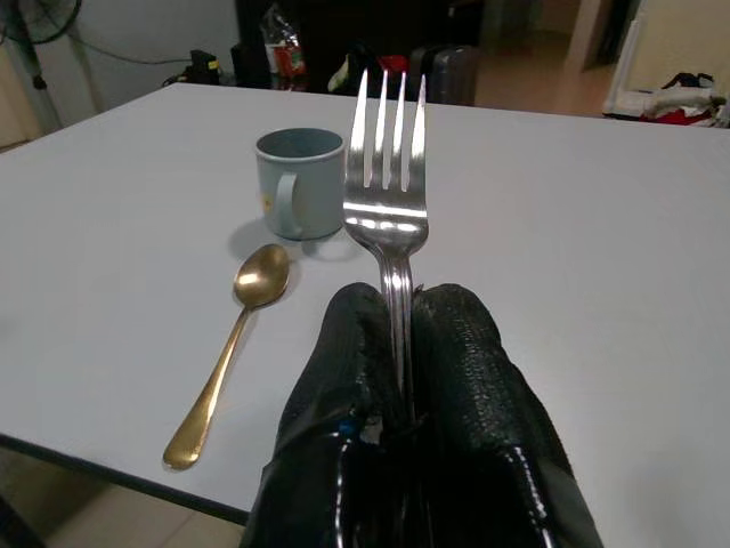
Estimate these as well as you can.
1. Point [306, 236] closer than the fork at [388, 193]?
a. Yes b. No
b.
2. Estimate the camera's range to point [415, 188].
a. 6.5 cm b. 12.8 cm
b.
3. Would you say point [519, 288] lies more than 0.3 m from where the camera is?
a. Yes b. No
a.
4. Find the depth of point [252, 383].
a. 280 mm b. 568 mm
a.
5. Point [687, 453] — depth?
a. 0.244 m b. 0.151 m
a.
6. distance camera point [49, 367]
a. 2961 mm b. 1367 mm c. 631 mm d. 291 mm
d.
